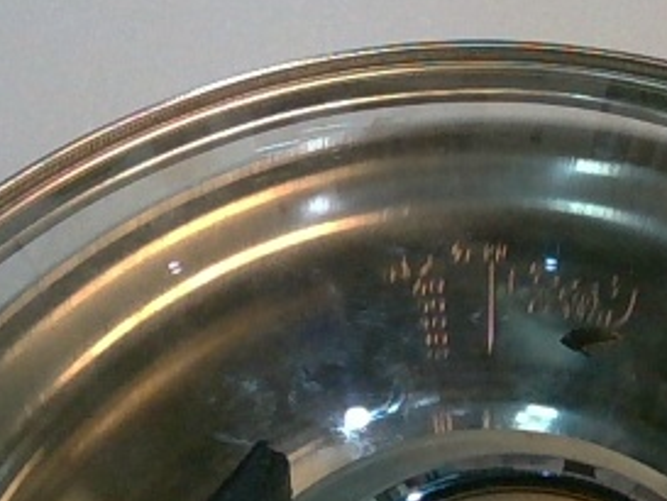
the spot at pixel x=130, y=174 depth value: 18.4 centimetres
depth to the spot at pixel x=54, y=216: 18.1 centimetres
the spot at pixel x=296, y=186 distance to camera: 19.0 centimetres
the spot at pixel x=152, y=262 z-depth: 18.6 centimetres
